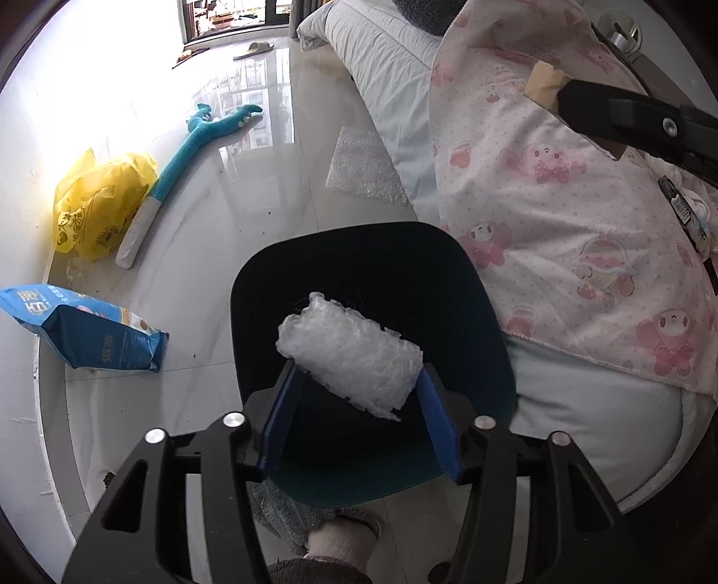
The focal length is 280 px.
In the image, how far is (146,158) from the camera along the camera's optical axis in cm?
48.4

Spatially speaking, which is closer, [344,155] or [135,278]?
[135,278]

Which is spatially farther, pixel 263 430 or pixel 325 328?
pixel 325 328

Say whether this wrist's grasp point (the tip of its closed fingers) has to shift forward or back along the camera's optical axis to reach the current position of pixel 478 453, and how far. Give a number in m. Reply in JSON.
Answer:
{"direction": "back", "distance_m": 0.066}

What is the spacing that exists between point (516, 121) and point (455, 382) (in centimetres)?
28.5

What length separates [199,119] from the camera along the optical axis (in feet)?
2.094

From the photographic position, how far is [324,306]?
120mm

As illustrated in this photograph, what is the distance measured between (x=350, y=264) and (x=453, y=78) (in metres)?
0.263

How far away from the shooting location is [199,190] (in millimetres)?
582

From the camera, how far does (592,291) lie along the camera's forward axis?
148 millimetres

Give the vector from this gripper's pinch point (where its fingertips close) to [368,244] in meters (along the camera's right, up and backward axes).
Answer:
(0.011, 0.084, -0.121)

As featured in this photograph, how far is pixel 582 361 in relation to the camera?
0.499 ft

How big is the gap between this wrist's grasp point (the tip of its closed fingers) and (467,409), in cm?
6.2

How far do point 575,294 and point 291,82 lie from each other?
1170 millimetres

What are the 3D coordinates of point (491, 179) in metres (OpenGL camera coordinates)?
(0.127, 0.111, -0.222)

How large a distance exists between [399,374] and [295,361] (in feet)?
0.143

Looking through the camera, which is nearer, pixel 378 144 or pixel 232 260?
pixel 232 260

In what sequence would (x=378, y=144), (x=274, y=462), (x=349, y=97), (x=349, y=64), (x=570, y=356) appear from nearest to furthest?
1. (x=274, y=462)
2. (x=570, y=356)
3. (x=349, y=64)
4. (x=378, y=144)
5. (x=349, y=97)

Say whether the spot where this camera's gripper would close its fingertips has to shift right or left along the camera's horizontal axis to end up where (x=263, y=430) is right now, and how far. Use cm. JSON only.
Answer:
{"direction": "left", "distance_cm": 2.8}

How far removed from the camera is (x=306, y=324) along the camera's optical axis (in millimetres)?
114

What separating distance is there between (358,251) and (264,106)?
2.803 ft

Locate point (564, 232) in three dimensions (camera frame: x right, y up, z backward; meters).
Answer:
(0.163, 0.052, -0.168)

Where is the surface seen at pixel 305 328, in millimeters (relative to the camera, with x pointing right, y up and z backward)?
(-21, -13, -112)

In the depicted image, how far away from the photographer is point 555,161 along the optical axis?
16.5 cm

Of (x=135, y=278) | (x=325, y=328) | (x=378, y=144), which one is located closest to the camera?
(x=325, y=328)

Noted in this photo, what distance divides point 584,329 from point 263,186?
0.669m

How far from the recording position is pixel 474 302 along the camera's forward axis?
9.77 inches
